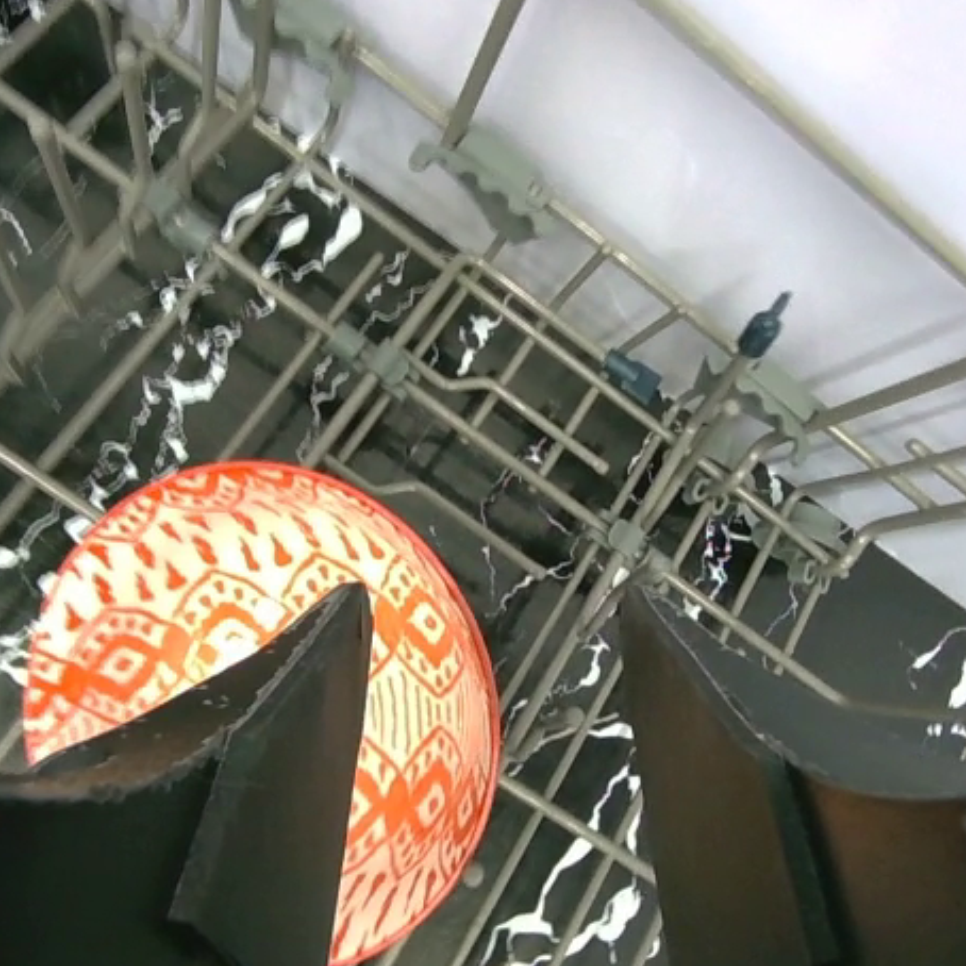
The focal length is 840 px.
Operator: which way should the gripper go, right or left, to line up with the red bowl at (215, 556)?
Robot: Left.
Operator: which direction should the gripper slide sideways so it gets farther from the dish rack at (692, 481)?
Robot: Left.
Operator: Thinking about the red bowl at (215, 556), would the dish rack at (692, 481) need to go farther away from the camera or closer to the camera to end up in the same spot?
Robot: Closer.
